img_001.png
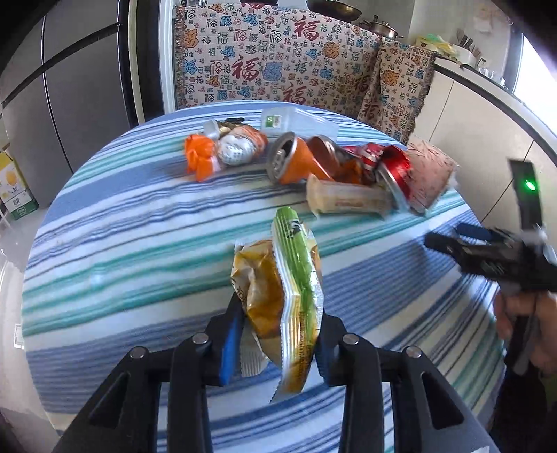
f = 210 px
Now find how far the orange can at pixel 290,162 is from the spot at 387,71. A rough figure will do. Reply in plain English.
From the spot at 387,71 to the orange can at pixel 290,162 it is 104 cm.
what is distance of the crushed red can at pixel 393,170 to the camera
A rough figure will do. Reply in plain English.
The crushed red can at pixel 393,170 sits 16 cm from the camera.
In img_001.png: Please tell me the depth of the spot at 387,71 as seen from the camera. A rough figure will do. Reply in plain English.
Measured from the camera, the spot at 387,71 is 68 cm away.
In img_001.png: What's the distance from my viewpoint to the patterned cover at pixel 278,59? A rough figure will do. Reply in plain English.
The scene depth at the patterned cover at pixel 278,59 is 66 cm.
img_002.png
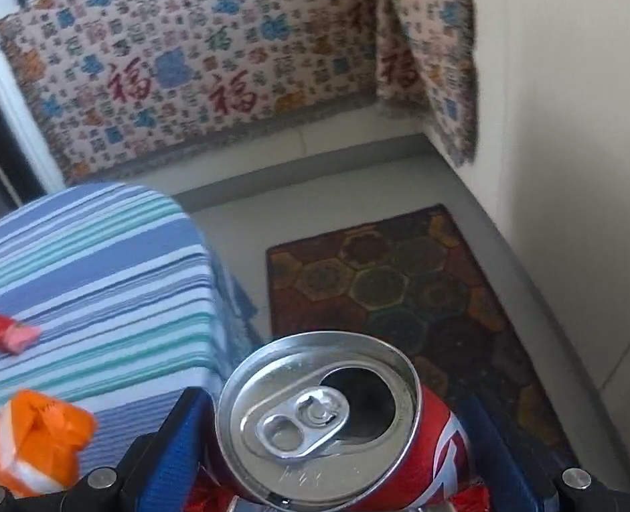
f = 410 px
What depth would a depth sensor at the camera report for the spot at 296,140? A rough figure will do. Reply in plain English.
The camera is separated from the spot at 296,140 by 111 cm.
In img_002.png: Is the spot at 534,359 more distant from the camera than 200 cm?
No
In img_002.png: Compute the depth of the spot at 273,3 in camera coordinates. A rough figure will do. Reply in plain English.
From the lens, the spot at 273,3 is about 83 cm away.
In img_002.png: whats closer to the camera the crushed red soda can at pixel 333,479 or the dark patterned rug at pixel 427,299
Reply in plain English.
Between the crushed red soda can at pixel 333,479 and the dark patterned rug at pixel 427,299, the lens is nearest to the crushed red soda can.
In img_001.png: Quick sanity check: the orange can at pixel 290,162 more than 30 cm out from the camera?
No
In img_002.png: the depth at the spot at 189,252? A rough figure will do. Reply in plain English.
The estimated depth of the spot at 189,252 from the camera is 35 cm.
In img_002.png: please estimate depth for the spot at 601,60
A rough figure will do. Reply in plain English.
The spot at 601,60 has a depth from the camera of 34 cm.
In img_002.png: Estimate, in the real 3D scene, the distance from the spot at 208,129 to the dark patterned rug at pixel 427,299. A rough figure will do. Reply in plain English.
The actual distance between the spot at 208,129 and the dark patterned rug at pixel 427,299 is close to 69 cm.
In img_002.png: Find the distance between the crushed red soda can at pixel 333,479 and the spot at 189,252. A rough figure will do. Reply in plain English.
Measured point to point, the crushed red soda can at pixel 333,479 and the spot at 189,252 are 30 cm apart.
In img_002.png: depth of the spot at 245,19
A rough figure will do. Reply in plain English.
From where the picture was taken, the spot at 245,19 is about 84 cm away.
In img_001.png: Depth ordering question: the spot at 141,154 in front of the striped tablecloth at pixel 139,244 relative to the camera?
No
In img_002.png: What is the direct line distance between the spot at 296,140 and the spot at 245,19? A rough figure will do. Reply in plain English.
The spot at 296,140 and the spot at 245,19 sit about 38 cm from each other.
